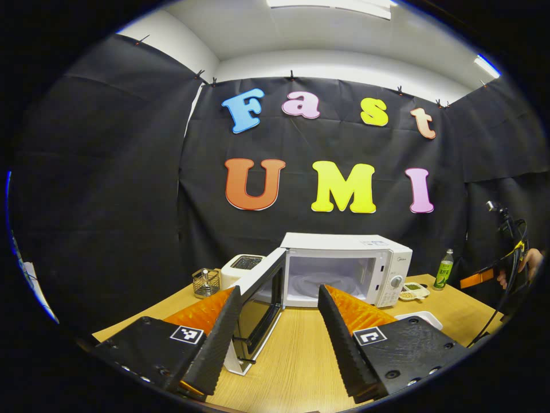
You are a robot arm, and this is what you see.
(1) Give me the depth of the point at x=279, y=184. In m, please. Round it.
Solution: 0.89 m
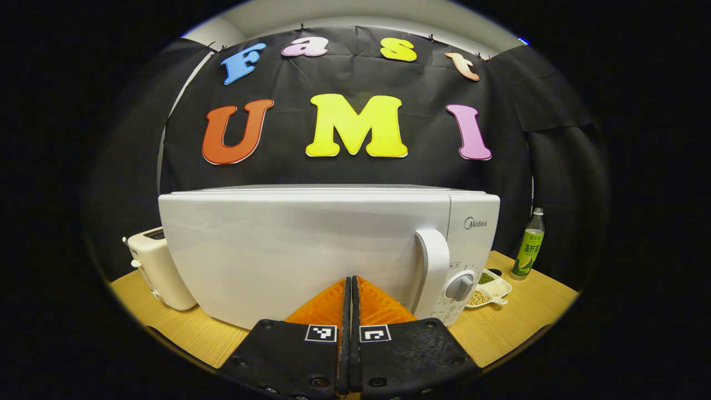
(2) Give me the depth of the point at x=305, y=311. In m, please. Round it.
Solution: 0.09 m
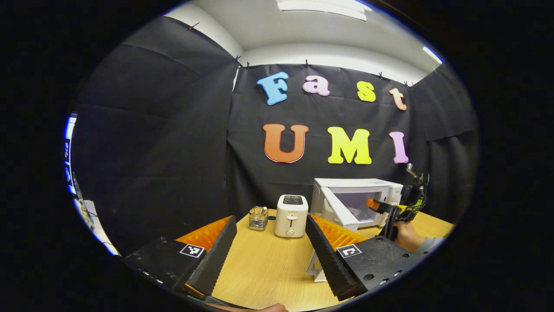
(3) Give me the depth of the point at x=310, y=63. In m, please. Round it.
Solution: 0.94 m
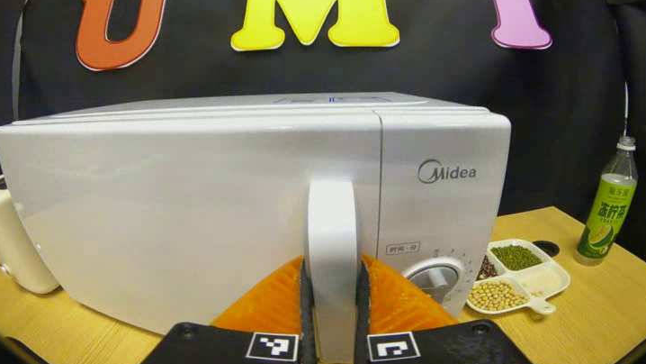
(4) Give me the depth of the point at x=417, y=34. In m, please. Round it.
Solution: 0.46 m
